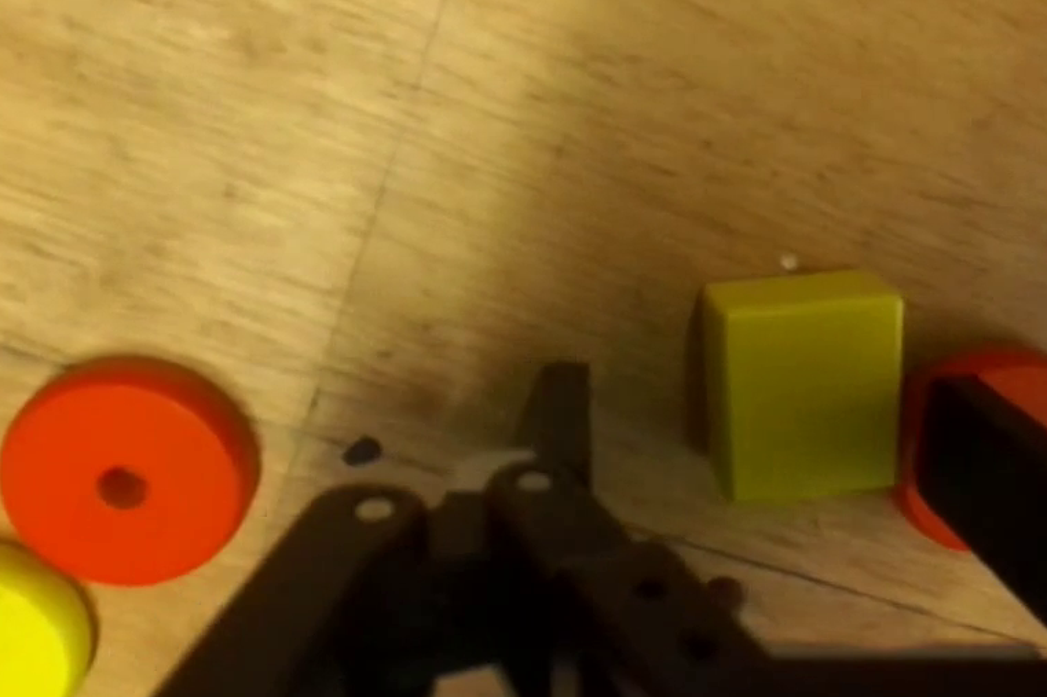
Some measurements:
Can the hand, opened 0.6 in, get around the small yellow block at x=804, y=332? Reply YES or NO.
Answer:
NO
